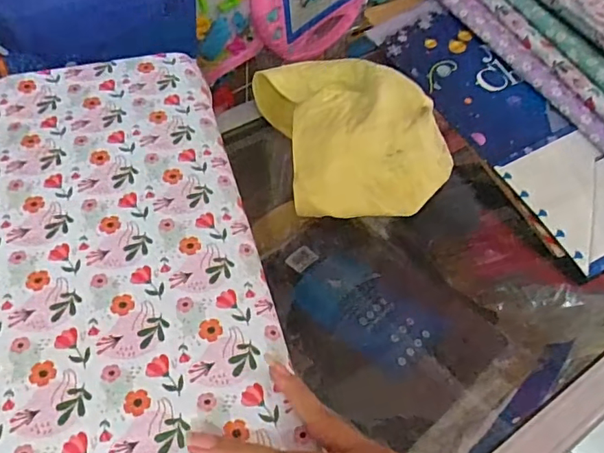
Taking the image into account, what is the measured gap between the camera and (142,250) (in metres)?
0.311

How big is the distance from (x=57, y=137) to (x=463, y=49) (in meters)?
0.390

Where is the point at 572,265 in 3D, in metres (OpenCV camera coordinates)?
(0.214, 0.032, 0.407)

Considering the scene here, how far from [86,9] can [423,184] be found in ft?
1.048

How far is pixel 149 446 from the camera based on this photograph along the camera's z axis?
9.75 inches

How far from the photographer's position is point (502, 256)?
1.704 ft

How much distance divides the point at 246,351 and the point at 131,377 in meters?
0.063

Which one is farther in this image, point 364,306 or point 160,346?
point 364,306

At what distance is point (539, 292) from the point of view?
49.8cm

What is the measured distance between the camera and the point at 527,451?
320 millimetres

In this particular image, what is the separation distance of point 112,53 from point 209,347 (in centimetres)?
31.0

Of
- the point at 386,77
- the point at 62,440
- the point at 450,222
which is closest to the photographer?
the point at 62,440

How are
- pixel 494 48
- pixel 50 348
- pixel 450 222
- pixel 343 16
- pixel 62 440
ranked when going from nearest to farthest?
pixel 62 440 → pixel 50 348 → pixel 494 48 → pixel 450 222 → pixel 343 16

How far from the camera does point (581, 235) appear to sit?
41.4cm

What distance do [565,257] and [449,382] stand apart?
158mm

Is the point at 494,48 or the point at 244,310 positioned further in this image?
the point at 494,48

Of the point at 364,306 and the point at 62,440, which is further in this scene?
the point at 364,306

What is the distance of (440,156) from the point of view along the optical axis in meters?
0.433

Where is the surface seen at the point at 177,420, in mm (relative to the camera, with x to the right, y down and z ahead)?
(-64, 100, 256)

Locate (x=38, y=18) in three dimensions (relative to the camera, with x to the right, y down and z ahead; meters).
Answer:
(-0.212, -0.168, 0.406)

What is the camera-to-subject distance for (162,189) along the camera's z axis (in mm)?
337

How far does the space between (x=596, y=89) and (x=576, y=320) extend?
0.725ft

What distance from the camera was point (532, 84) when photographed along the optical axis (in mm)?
482
